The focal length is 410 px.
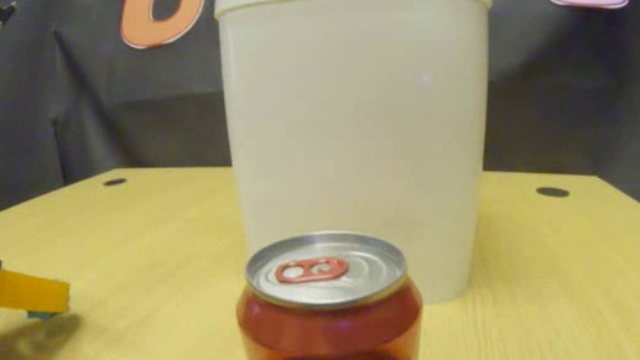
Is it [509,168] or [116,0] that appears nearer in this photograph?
[509,168]

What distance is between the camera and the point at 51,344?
238 millimetres

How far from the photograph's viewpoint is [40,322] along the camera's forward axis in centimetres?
26.9

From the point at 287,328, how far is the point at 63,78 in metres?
1.250

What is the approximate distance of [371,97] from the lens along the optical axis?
0.257 m

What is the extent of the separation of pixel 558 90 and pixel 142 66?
0.954 metres

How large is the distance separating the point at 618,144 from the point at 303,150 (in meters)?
0.675

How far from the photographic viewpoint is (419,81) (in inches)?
9.76

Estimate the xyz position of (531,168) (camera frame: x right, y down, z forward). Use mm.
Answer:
(411, -34, 696)

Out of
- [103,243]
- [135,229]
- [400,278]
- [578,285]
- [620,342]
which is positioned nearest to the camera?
[400,278]

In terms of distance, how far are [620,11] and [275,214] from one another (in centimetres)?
75.4

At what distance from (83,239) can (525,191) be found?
677 millimetres

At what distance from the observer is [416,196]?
273mm

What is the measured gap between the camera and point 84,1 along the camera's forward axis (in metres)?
0.934

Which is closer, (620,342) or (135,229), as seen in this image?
(620,342)

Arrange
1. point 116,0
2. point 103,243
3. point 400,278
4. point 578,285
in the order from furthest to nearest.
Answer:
point 116,0
point 103,243
point 578,285
point 400,278

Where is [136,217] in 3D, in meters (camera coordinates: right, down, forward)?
(-0.279, 0.057, 0.553)

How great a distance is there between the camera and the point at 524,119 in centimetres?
67.1

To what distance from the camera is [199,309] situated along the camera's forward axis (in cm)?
29.6

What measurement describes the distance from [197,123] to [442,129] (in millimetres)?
747

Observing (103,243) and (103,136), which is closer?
(103,243)

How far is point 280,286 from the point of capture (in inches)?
4.66

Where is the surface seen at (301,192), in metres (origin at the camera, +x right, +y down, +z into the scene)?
(-0.014, 0.010, 0.292)
